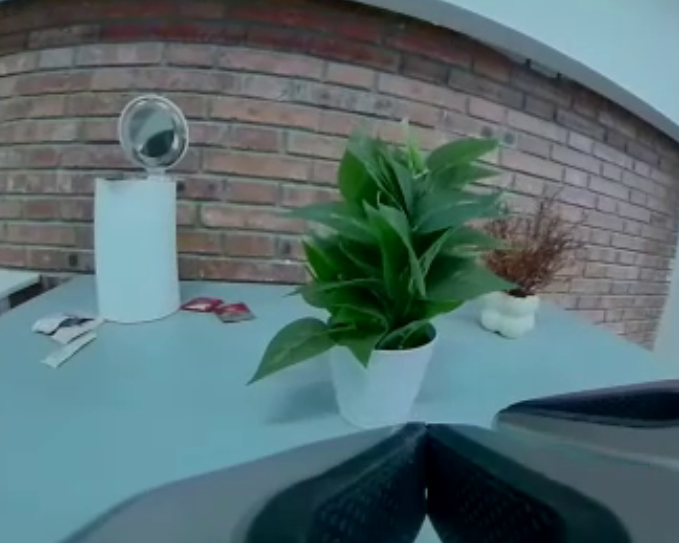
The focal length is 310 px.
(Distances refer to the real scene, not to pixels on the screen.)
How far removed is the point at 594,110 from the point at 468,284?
0.983 metres

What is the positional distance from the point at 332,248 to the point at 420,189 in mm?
83

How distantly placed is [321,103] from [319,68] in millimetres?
81

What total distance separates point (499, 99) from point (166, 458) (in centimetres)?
93.2

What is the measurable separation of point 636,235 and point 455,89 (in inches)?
34.79

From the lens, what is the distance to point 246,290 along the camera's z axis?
66.6 cm

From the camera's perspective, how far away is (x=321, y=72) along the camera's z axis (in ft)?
2.104

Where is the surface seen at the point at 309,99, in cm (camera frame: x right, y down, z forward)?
(-7.8, -37.2, 65.4)

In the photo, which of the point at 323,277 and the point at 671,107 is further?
the point at 671,107

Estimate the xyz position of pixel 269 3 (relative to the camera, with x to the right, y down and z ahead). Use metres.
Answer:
(-0.183, -0.583, 0.590)

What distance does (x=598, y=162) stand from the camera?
0.756 metres

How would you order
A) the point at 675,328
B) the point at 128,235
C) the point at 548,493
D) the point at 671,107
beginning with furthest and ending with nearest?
1. the point at 675,328
2. the point at 671,107
3. the point at 128,235
4. the point at 548,493

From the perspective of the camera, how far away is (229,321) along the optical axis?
0.506 m

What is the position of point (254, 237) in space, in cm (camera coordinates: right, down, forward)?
(-18.7, -7.3, 70.6)

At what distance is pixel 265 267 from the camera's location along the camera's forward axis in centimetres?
72.0

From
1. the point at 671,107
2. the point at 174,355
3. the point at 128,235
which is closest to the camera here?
the point at 174,355

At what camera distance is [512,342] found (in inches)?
18.72

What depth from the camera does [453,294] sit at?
22.0 centimetres

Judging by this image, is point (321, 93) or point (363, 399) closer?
point (363, 399)

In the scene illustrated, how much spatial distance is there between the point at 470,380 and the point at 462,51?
2.498ft

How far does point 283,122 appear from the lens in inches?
26.00

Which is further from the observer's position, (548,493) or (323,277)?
(323,277)

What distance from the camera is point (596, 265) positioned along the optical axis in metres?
0.837
